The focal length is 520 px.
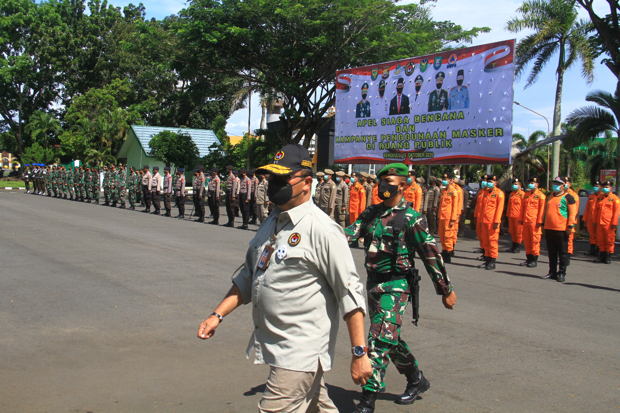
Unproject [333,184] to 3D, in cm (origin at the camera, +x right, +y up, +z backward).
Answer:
(72, 69, -1614)

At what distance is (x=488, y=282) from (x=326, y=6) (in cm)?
1816

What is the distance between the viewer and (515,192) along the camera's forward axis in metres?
12.9

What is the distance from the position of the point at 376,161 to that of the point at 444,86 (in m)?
3.40

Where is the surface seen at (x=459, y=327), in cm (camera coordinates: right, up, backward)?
(174, -141, -602)

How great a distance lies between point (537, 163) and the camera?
88.8ft

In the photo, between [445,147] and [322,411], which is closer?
[322,411]

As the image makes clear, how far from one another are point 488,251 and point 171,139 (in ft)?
80.3

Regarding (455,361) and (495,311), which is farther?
(495,311)

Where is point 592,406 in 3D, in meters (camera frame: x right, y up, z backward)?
(2.18, -1.55, -3.99)

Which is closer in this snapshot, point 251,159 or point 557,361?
point 557,361

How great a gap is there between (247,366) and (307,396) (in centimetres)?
215

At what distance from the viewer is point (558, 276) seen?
372 inches

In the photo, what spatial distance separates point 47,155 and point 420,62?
44.5 meters

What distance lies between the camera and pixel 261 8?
23.7 m

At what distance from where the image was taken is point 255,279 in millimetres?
2758

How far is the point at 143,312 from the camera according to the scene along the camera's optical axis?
6.31 meters

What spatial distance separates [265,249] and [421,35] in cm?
2371

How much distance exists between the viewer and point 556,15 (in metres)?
23.6

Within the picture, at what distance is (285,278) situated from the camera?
2.62 m

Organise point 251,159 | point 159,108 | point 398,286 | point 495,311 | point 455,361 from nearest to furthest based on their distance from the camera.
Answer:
point 398,286 → point 455,361 → point 495,311 → point 251,159 → point 159,108

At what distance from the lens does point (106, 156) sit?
42.6m

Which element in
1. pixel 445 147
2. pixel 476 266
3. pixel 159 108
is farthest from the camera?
pixel 159 108
